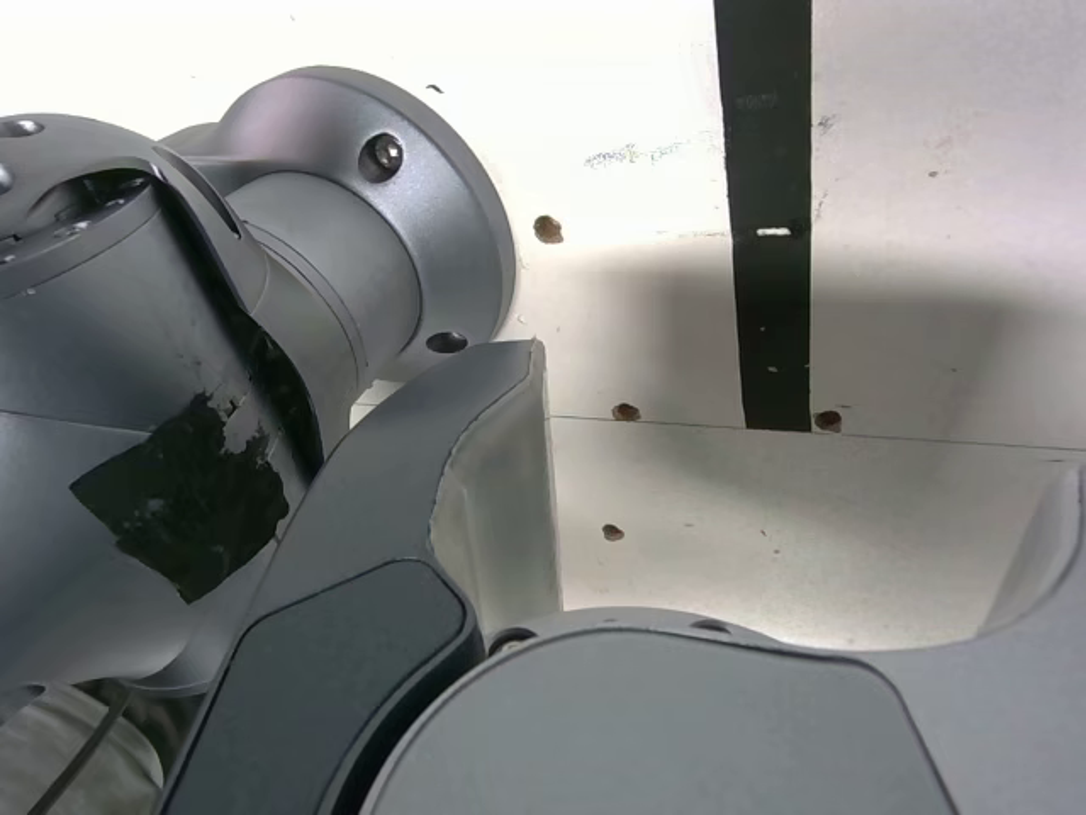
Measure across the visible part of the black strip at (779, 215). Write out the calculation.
Actual size ≈ 1.9 cm
Endpoints: (730, 215), (810, 215)
Size in pixels = 810 − 730 = 80 px
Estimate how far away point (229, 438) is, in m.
0.143
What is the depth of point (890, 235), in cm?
16.2
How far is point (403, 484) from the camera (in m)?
0.084
